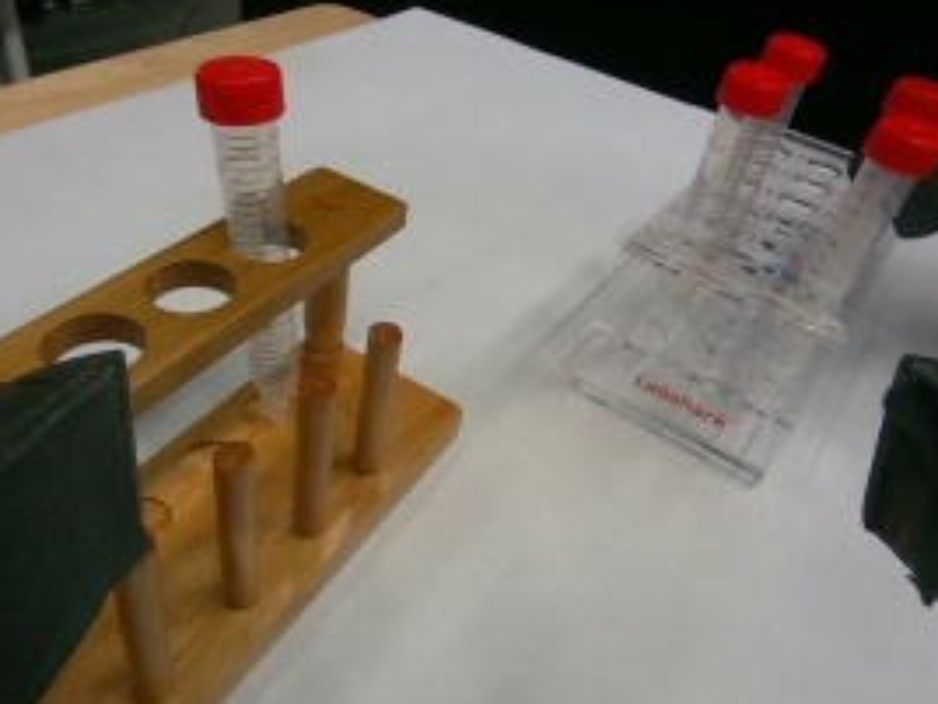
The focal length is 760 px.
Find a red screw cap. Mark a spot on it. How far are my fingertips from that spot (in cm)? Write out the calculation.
Where the fingertips would meet: pixel (494, 405), depth ≈ 11.4 cm
Red screw cap: pixel (236, 82), depth ≈ 17.7 cm
Ahead = object depth − fingertip depth = 17.7 − 11.4 = 6.3 cm
Right of the fingertips ≈ -5.5 cm
Down from the fingertips ≈ -7.1 cm
Straight-line distance = √(ahead² + right² + down²) = √(6.3² + (-5.5)² + (-7.1)²) = 11.0 cm
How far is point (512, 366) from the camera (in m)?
0.319
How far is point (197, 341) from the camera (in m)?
0.178
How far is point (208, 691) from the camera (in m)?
0.187
